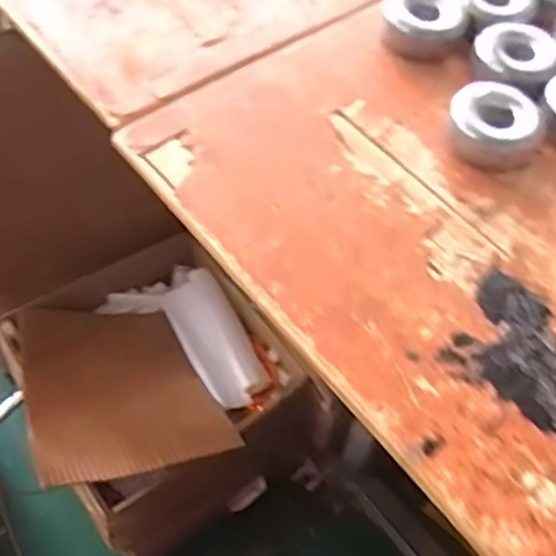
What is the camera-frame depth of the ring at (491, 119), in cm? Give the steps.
Edges: (448, 125), (546, 125)
Actual span across the view: about 8.1 cm
Span in the image = 546 - 448 = 98 px
Focal length: about 690 px
Depth = focal length * actual span / span in the image = 690 * 8.1 / 98 = 57.0 cm
